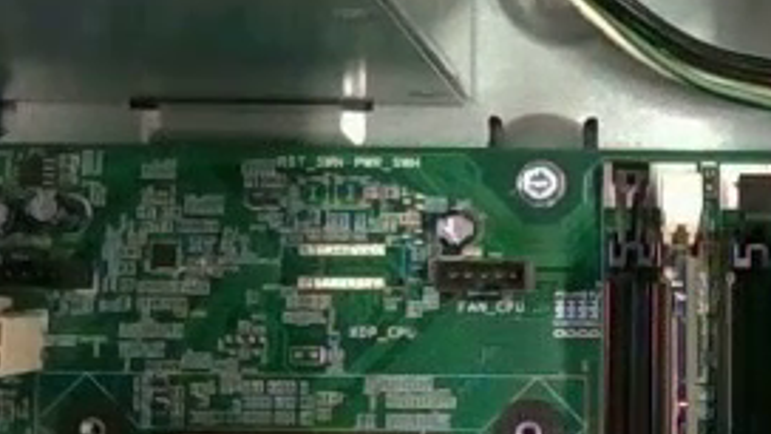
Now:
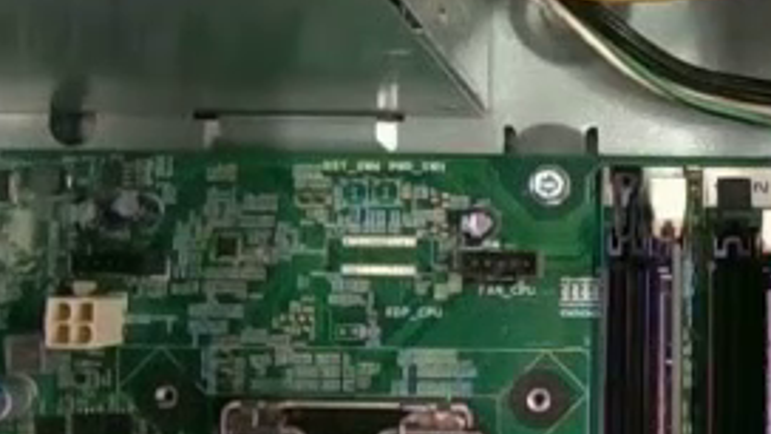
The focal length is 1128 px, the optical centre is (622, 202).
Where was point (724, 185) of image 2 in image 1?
[746, 184]
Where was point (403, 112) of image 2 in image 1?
[373, 99]
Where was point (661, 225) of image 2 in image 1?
[673, 230]
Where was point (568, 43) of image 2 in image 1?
[563, 21]
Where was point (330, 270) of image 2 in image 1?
[284, 284]
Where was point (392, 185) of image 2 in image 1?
[357, 184]
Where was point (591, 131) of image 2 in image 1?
[589, 122]
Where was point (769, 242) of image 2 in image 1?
out of view
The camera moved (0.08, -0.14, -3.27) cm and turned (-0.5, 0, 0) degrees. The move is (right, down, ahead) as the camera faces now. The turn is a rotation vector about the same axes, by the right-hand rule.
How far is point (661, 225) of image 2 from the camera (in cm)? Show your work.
In image 1: (673, 230)
Lens distortion: small
Without the rotation = (673, 230) rotated by (0.5, 0, 0) degrees = (673, 220)
Shift in x = 673 - 661 = 12 px
Pixels from centre = 673 - 622 = 51 px
Depth = (focal length * move right - pixels from centre * move ahead) / shift = (1128 * 0.08 - 51 * (-3.27)) / 12 = (90.24 - (-166.77)) / 12 = 257.01 / 12 = 21.4 cm
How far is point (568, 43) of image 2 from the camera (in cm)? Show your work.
In image 1: (563, 21)
Lens distortion: small
Without the rotation = (563, 21) rotated by (0.5, 0, 0) degrees = (563, 11)
Shift in y = 11 - 43 = -32 px
Pixels from centre = 11 - 202 = -191 px
Depth = (focal length * move down - pixels from centre * move ahead) / shift = (1128 * (-0.14) - (-191) * (-3.27)) / (-32) = (-157.92 - 624.57) / (-32) = -782.49 / (-32) = 24.5 cm
